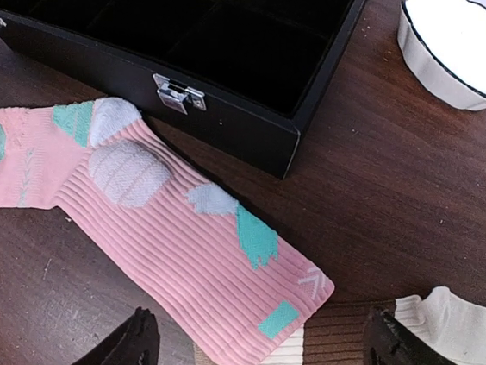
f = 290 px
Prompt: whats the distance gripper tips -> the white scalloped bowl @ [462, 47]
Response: Approximately 31.2 centimeters.

